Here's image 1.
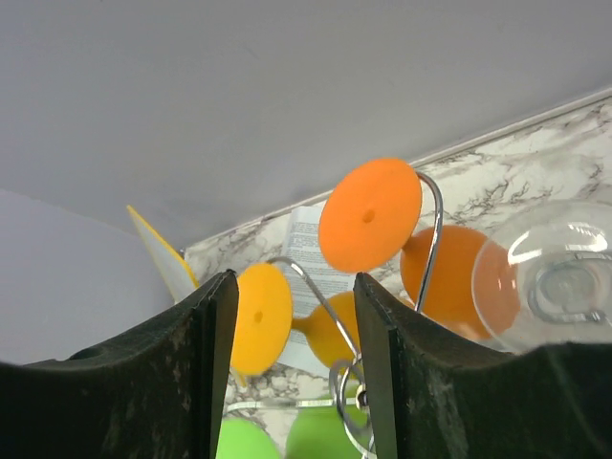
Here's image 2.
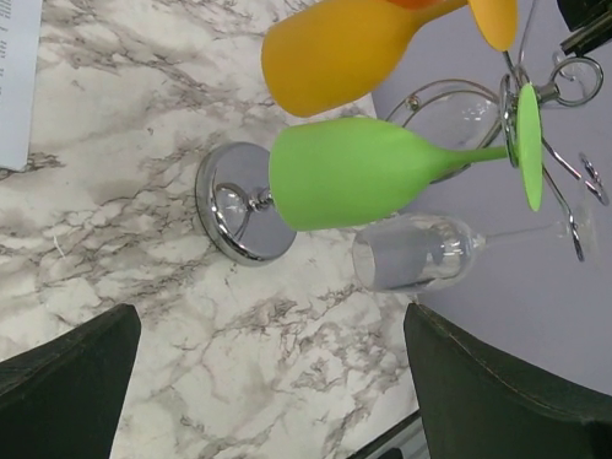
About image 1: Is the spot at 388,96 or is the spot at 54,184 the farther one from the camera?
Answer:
It's the spot at 54,184.
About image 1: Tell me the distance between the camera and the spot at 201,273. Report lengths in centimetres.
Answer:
Maybe 93.0 cm.
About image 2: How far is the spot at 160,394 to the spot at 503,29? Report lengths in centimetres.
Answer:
roughly 40.4 cm
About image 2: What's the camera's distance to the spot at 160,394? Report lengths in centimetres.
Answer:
It's 43.8 cm away.
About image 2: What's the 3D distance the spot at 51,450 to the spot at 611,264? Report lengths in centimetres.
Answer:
approx 74.7 cm
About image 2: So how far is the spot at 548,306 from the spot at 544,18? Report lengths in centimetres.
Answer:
42.2 cm or so.
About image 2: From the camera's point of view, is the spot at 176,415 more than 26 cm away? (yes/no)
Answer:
Yes
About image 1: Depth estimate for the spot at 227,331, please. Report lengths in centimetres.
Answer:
The spot at 227,331 sits about 12.8 cm away.
